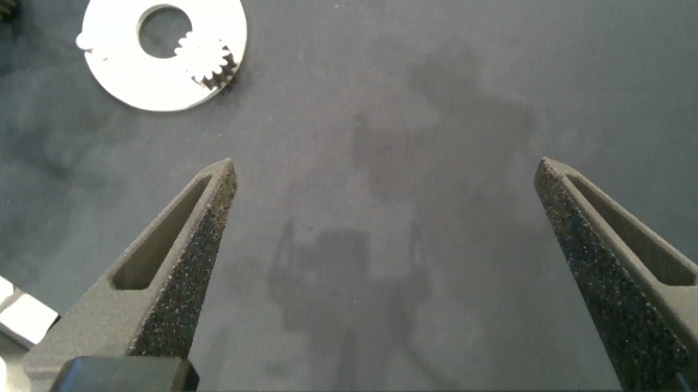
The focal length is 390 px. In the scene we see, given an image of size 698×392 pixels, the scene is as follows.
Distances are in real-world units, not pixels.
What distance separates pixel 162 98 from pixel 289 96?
10.6 centimetres

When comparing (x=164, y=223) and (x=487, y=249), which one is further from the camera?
(x=487, y=249)

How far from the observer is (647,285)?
77 millimetres

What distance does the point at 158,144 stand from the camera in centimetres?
33.0

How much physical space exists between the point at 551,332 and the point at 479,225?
10.7cm

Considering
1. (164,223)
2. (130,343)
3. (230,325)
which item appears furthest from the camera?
(230,325)

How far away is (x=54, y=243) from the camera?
32.5 cm

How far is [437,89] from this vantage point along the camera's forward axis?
0.337m

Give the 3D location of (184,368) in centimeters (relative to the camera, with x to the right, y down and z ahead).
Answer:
(-2.8, 2.9, 6.5)

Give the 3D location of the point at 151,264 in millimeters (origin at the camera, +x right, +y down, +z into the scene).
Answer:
(-45, 16, 89)

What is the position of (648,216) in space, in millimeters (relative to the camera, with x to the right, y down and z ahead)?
(258, 18, 332)

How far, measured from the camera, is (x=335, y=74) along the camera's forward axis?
33.7cm

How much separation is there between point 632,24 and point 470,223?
0.233m

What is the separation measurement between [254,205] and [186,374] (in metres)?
0.269

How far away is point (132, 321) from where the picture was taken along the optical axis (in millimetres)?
71

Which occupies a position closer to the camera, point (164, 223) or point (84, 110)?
point (164, 223)

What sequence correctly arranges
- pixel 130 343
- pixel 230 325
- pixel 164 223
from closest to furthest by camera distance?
pixel 130 343 < pixel 164 223 < pixel 230 325

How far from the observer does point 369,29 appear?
0.340 m

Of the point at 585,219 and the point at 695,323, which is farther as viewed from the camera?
the point at 585,219

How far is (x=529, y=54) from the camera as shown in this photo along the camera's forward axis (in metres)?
0.340

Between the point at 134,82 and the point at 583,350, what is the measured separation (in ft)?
1.440

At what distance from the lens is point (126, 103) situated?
33.2 centimetres

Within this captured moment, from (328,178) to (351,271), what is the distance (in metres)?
0.081
